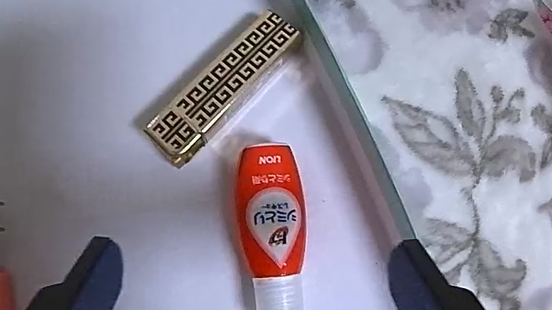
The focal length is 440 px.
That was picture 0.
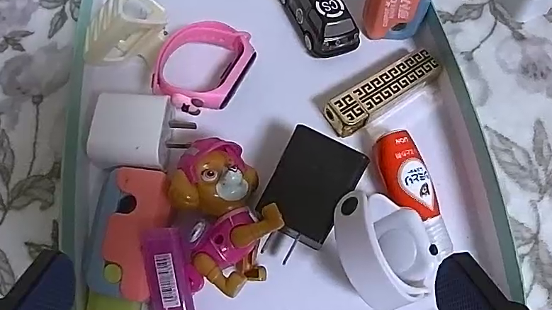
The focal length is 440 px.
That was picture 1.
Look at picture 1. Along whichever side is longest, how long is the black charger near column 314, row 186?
about 5.3 centimeters
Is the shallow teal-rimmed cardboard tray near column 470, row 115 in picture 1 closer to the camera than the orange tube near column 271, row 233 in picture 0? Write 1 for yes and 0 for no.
0
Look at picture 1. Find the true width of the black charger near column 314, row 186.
about 3.5 centimeters
